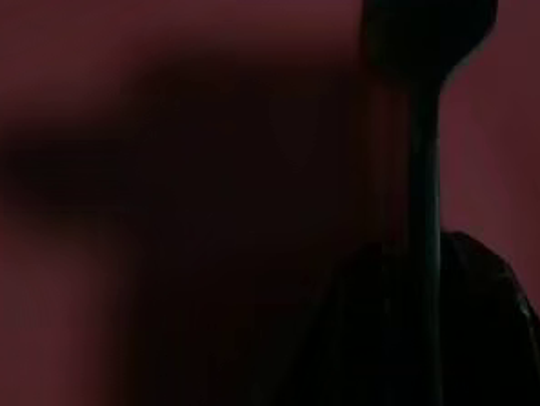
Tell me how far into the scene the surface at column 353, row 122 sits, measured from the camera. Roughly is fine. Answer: 12 centimetres
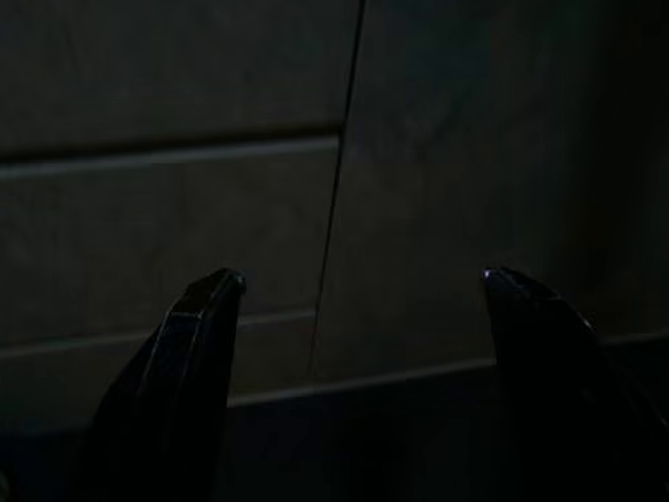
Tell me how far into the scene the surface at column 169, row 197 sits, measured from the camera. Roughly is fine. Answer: 35 centimetres
